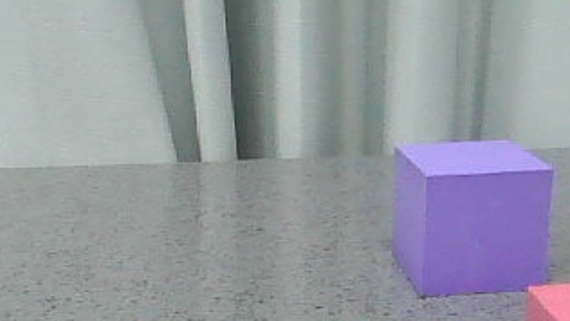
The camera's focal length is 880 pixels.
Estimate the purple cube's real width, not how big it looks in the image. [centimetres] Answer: 7.8
